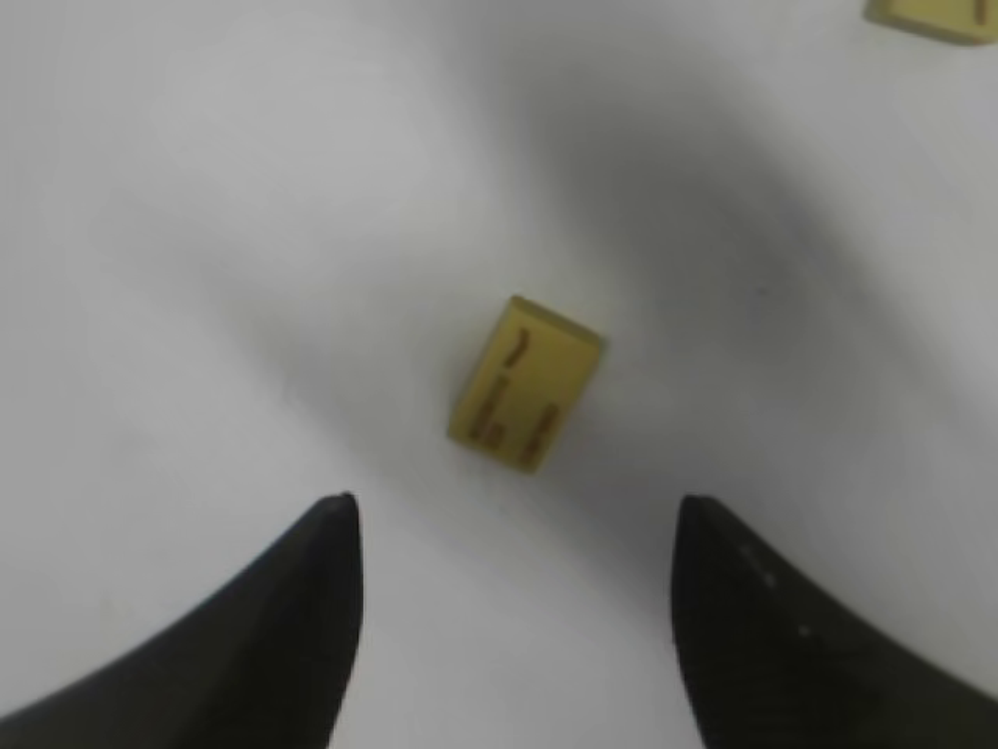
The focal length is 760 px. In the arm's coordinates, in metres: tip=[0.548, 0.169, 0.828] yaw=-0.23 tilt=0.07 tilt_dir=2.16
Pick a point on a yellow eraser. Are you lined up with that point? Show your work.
Yellow eraser: at (532, 375)
Going straight down, the gripper lands at: (521, 420)
Offset right in the picture ≈ 0.003 m
Offset up in the picture ≈ 0.010 m
Picture right, in the arm's axes = (cos(yaw), sin(yaw)) = (cos(-0.23), sin(-0.23)) = (0.974, -0.228)
Picture up, in the arm's axes = (-sin(yaw), cos(yaw)) = (0.228, 0.974)
Move = offset right × picture right + offset up × picture up = 0.003 × (0.974, -0.228) + 0.010 × (0.228, 0.974) = (0.005, 0.009) m
New position = tip + move = (0.548, 0.169) + (0.005, 0.009) = (0.553, 0.178) m
Distance to move = √(0.005² + 0.009²) = 0.010 m
Lined up (within 0.02 m)? 0.010 < 0.02, so yes
